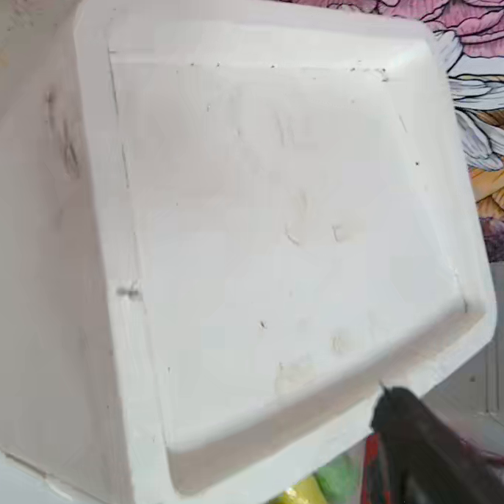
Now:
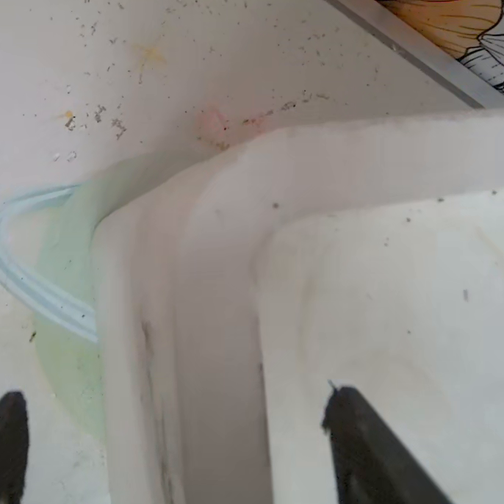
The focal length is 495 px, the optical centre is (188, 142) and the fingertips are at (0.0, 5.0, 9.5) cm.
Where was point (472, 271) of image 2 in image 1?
[210, 97]
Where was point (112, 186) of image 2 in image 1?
out of view
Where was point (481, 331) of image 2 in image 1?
[223, 130]
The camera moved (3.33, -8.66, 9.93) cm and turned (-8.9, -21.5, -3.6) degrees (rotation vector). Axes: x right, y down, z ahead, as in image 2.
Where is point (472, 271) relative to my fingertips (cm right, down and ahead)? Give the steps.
Match in image 1: (210, 97)
Lens distortion: small
Without the rotation = (210, 97) rotated by (8.9, 21.5, 3.6) degrees = (419, 17)
Parallax in y = 17 - 271 = -254 px
Pixels from centre = 17 - 142 = -125 px
Depth = (focal length × move down - pixels from centre × move ahead) / parallax = (495 × (-8.66) - (-125) × 9.93) / (-254) = (-4286.7 - (-1241.25)) / (-254) = -3045.45 / (-254) = 12.0 cm
Right of the camera ≈ 6.9 cm
Down from the camera ≈ 2.9 cm
From the fingertips = (right, down, depth) - fingertips = (6.9, 2.9, 12.0) - (0.0, 5.0, 9.5) = (6.9, -2.1, 2.5) cm
If I closed now, would that point be between the fingertips? no
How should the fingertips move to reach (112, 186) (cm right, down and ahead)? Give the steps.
Match in image 1: out of view, so can't triangulate
Estimated depth ≈ 34.8 cm
Right of the camera ≈ -5.3 cm
Down from the camera ≈ 2.9 cm
From the fingertips = (right, down, depth) - fingertips = (-5.3, 2.9, 34.8) - (0.0, 5.0, 9.5) = (-5.3, -2.1, 25.3) cm
If I closed now, would that point be between the fingertips? no
